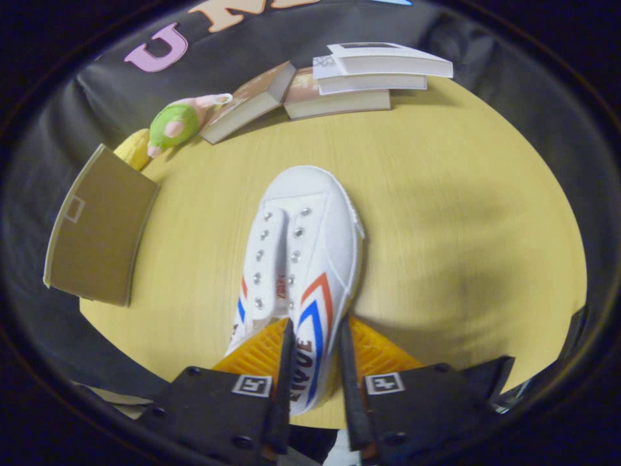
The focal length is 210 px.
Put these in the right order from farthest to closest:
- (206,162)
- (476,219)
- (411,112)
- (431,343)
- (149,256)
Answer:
1. (206,162)
2. (149,256)
3. (411,112)
4. (476,219)
5. (431,343)

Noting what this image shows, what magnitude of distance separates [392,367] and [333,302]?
0.191ft

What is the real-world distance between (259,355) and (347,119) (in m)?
0.324

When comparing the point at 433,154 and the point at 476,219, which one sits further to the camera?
the point at 433,154

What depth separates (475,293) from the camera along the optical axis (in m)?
0.139

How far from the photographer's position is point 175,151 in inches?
15.66

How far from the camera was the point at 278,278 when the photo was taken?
0.471ft

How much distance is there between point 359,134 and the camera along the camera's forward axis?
0.811ft

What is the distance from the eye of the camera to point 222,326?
194 millimetres

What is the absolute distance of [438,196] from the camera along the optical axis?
188 mm

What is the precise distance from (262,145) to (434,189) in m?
0.245

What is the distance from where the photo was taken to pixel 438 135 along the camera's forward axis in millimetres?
213

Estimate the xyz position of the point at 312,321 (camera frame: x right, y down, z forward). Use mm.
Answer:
(1, 59, 115)

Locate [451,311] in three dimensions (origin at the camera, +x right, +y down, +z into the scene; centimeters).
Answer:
(12.0, 7.6, 14.0)

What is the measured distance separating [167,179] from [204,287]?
0.293 metres

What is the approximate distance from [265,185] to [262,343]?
0.690ft

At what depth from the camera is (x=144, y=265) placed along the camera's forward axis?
276 millimetres

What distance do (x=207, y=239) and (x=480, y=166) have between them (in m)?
0.360

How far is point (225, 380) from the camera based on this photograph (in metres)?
0.059

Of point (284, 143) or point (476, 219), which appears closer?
point (476, 219)

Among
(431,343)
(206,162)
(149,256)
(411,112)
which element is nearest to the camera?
(431,343)

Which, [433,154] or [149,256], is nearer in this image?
[433,154]

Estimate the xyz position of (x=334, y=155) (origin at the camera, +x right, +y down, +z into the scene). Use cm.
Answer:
(2.8, -11.1, 24.5)
